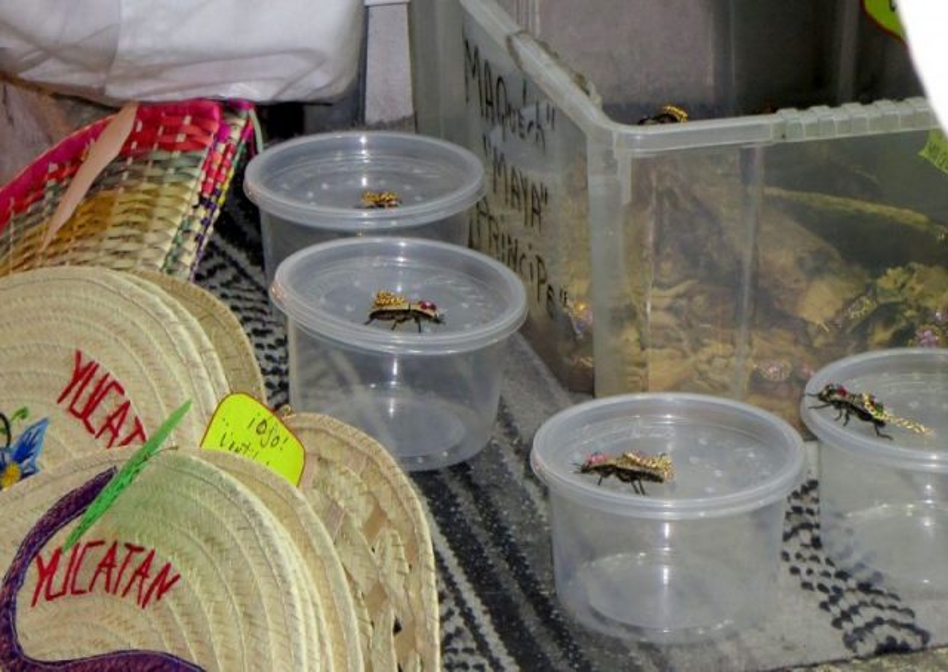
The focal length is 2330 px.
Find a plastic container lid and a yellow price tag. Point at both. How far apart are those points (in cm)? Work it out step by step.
Plastic container lid: at (693, 444), depth ≈ 105.7 cm
Yellow price tag: at (255, 435), depth ≈ 90.4 cm
Gap across the image ≈ 18.5 cm
Depth gap = 105.7 − 90.4 = 15.3 cm
Straight-line distance = √(gap across the image² + depth gap²) = √(18.5² + 15.3²) = 24.0 cm
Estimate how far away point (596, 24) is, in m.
1.273
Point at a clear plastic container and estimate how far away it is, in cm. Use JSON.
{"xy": [676, 521], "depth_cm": 99.8}
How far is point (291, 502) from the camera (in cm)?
84.5
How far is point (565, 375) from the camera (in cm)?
120.2
